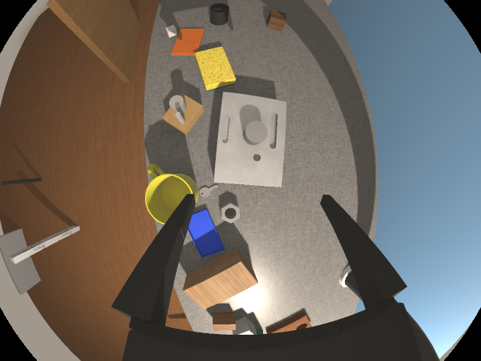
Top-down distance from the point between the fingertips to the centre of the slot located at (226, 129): 0.100 metres
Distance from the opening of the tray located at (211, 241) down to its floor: 0.008 metres
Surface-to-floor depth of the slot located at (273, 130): 0.008 metres
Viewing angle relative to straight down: 9°
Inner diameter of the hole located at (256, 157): 0.015 metres
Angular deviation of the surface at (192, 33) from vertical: 90°
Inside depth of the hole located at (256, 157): 0.011 metres
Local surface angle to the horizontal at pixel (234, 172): 0°
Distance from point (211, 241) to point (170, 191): 0.148 metres
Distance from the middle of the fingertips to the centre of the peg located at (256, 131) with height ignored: 0.096 metres
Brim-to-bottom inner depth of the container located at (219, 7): 0.044 metres
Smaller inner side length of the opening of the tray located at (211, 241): 0.056 metres
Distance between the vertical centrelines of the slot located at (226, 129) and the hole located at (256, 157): 0.079 metres
